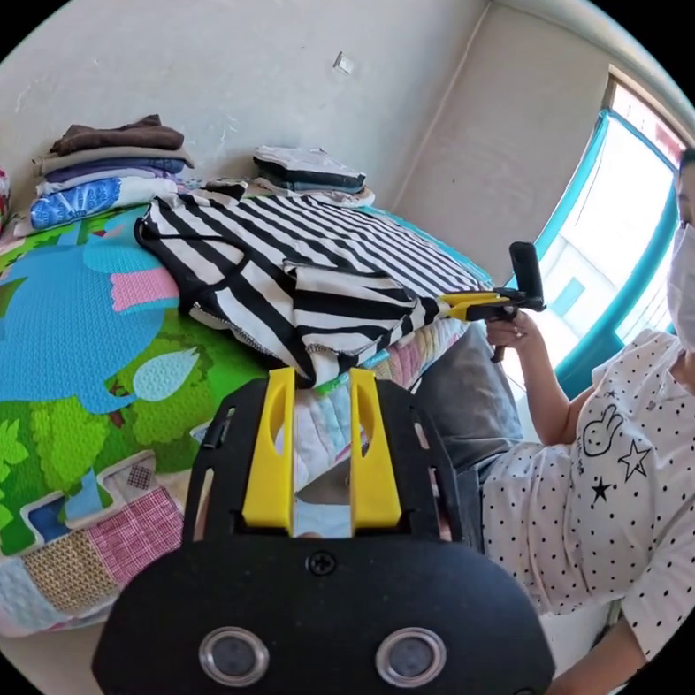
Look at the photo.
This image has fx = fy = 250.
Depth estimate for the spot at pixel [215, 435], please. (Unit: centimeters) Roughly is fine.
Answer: Around 8 cm.
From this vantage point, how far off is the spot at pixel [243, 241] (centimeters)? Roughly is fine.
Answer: Around 42 cm.
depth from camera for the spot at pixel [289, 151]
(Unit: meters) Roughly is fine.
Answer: Around 0.88 m.
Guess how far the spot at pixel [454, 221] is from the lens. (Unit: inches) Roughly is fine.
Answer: Around 72 in.
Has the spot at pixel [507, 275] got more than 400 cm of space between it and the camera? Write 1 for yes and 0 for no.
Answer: 0
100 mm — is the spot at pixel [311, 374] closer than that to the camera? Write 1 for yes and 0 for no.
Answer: 0
